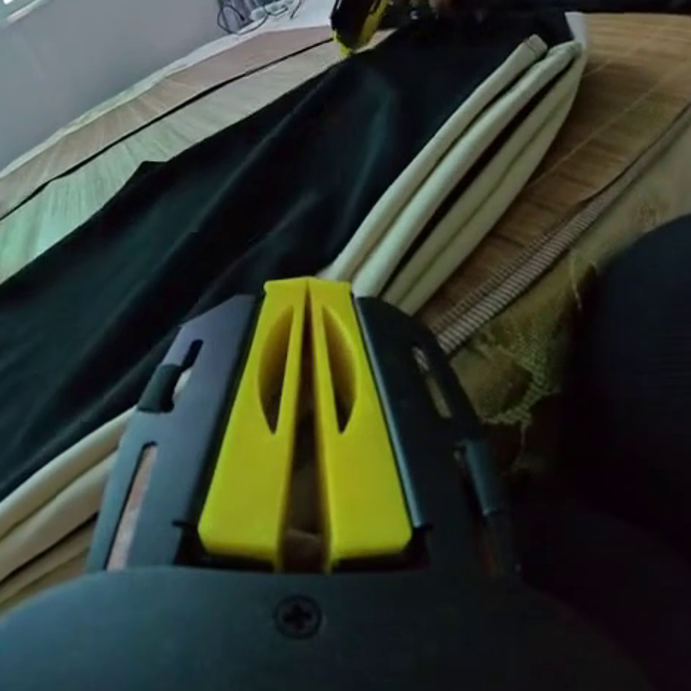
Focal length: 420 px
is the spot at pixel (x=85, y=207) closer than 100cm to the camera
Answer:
yes
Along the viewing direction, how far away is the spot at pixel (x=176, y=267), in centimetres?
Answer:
23.4
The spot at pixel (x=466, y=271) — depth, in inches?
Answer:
7.9
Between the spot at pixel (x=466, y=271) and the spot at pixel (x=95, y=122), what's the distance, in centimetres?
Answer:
137.6
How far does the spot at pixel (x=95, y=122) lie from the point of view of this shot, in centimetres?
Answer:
105.0
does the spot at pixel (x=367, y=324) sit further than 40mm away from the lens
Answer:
yes
